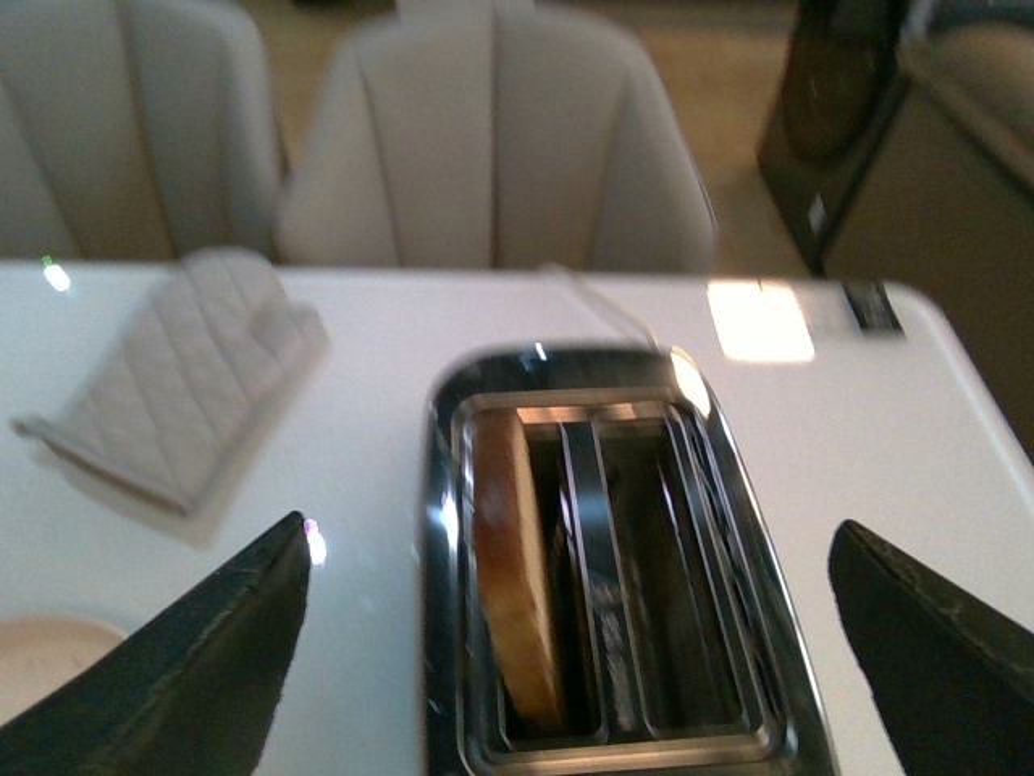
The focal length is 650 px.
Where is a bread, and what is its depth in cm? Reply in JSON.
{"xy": [512, 566], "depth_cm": 23.3}
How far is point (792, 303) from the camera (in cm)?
68.1
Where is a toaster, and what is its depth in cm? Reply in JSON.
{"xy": [445, 534], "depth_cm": 28.4}
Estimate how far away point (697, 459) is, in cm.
31.6
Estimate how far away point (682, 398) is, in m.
0.332
